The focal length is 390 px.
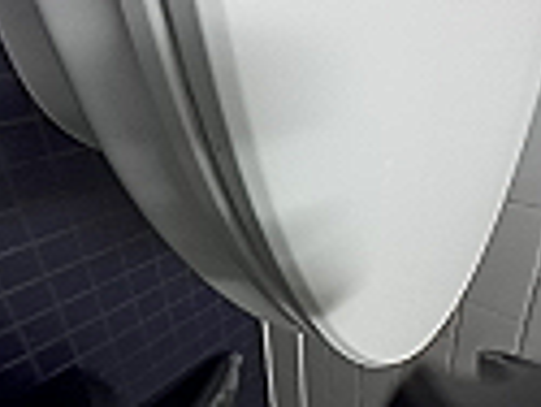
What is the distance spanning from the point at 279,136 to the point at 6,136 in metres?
0.487

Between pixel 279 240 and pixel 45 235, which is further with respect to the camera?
pixel 45 235

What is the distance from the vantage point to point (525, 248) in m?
0.436

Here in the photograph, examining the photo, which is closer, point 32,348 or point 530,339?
point 530,339

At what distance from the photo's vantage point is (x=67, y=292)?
1.901ft

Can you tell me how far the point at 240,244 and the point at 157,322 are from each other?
61.7 cm

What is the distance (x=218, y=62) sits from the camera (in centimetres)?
10.8

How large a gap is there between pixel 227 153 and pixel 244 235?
0.124ft

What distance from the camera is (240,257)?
0.530ft

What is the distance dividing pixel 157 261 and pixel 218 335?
0.245 metres

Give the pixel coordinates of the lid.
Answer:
(387, 162)

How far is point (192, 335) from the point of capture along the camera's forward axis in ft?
2.531

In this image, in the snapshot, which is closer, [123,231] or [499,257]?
[499,257]

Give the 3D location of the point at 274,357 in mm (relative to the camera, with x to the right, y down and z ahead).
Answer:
(11, 384, 962)

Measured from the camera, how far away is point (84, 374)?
61.9cm

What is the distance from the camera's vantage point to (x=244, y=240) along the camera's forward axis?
0.149 metres

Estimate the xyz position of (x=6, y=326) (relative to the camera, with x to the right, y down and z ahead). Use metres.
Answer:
(-0.353, 0.166, 0.531)

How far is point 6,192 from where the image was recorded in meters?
0.499
